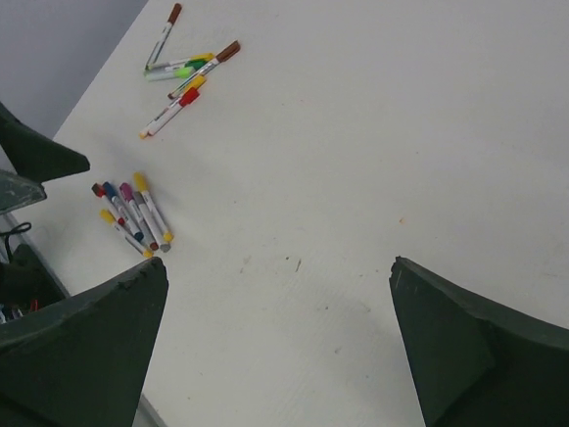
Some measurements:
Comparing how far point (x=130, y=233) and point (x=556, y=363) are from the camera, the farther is point (x=130, y=233).
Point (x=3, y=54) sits 698 mm from the camera.
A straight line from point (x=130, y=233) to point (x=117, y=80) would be 336 mm long.
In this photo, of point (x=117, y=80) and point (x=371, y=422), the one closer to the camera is point (x=371, y=422).
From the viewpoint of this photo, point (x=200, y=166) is 537 mm away.
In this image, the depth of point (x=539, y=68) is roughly 377 mm.
